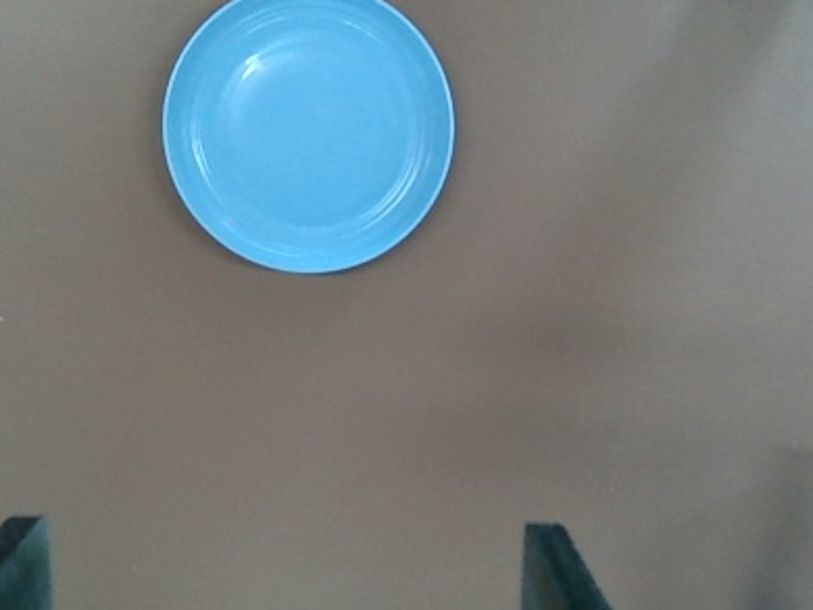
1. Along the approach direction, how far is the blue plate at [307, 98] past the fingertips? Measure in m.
0.419 meters
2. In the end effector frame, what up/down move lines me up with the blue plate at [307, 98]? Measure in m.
0.117 meters up
